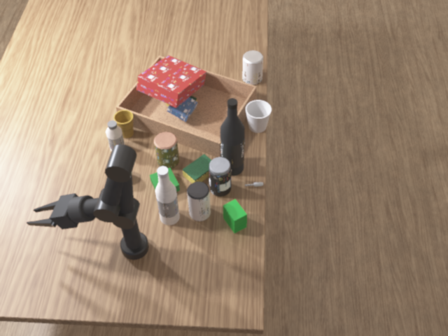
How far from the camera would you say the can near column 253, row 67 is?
203 cm
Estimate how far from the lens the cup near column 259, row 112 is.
196 cm
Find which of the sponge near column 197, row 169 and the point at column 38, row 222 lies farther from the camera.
The sponge near column 197, row 169
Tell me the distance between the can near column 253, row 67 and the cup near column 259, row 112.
19 cm
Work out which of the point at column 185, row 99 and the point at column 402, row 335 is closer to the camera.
The point at column 185, row 99
